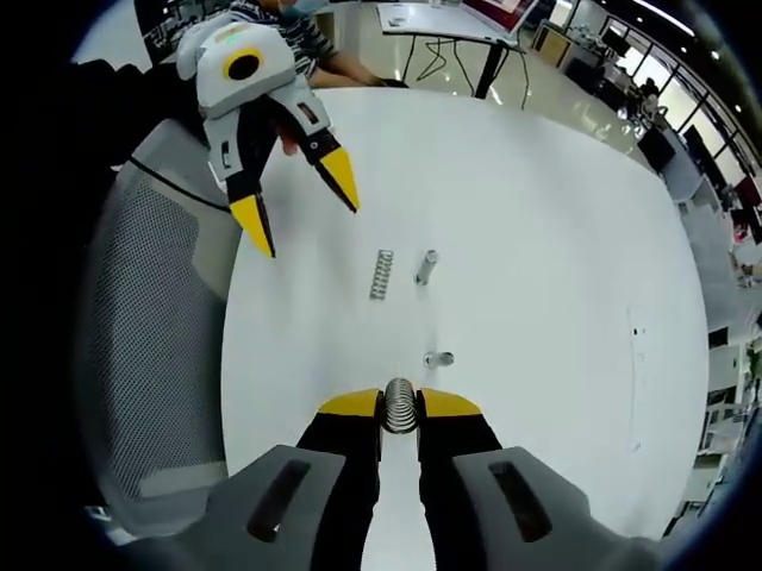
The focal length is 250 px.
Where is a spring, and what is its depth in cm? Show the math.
Pixel: (385, 258)
Edges: (377, 298), (386, 249)
Apparent size = sqrt((386 - 377)^2 + (298 - 249)^2) = 50 px
True size: about 5.4 cm
Distance = focal length * true size / apparent size = 250 * 5.4 / 50 = 27.0 cm
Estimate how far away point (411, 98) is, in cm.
37.9
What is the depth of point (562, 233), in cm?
29.9
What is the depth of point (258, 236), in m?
0.156
